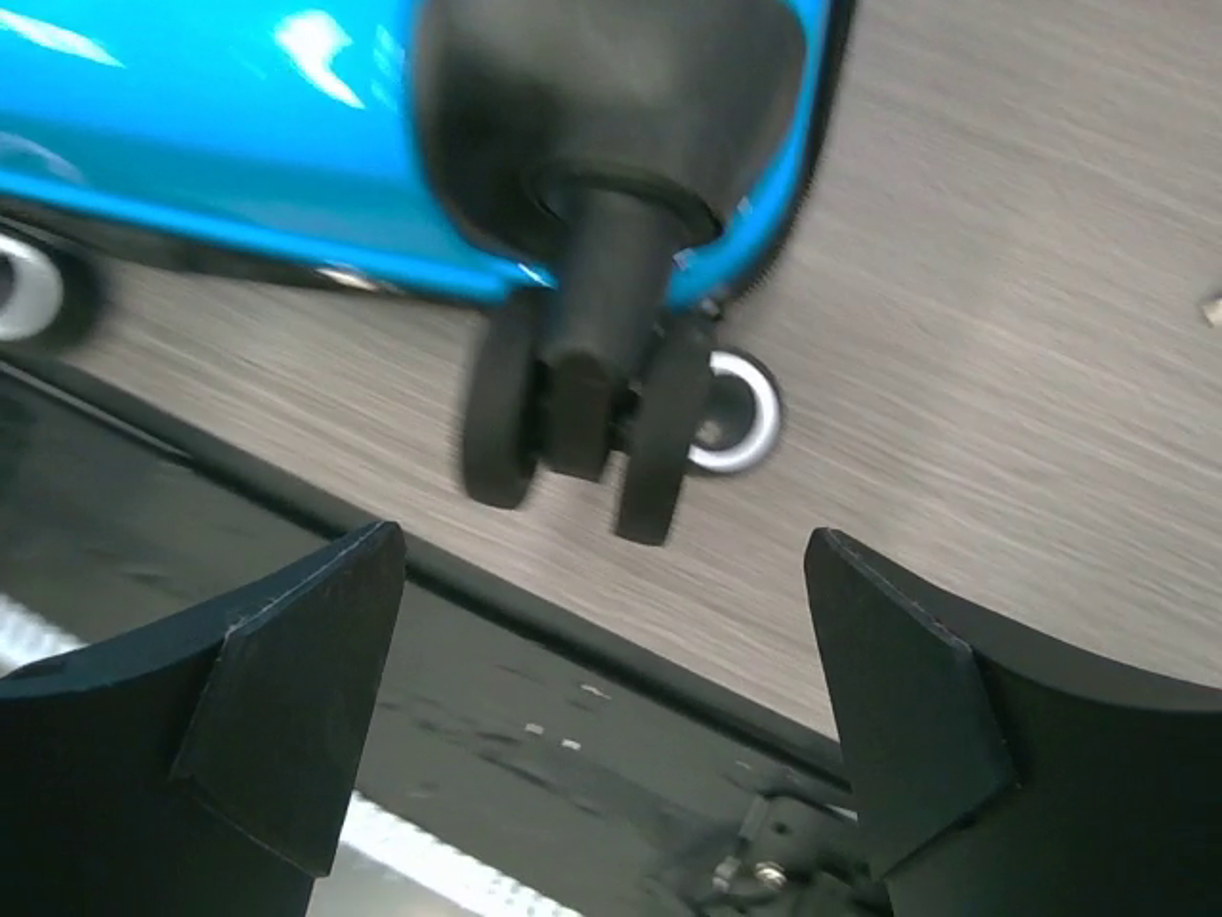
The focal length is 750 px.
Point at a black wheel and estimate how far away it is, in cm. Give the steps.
Location: (669, 419)
Endpoints: (634, 419), (693, 436)
Span in the image = √((693 - 634)² + (436 - 419)²) = 61 px
Real span ≈ 1.3 cm
Distance from the camera = focal length × real span / span in the image = 750 × 1.3 / 61 = 16.0 cm
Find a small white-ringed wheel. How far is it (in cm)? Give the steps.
Location: (31, 281)
Endpoints: (32, 245), (32, 339)
Span in the image = 339 - 245 = 94 px
Real span ≈ 4.4 cm
Distance from the camera = focal length × real span / span in the image = 750 × 4.4 / 94 = 35.1 cm
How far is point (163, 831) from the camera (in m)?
0.074
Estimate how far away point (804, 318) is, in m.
0.346
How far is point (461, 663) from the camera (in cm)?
35.2
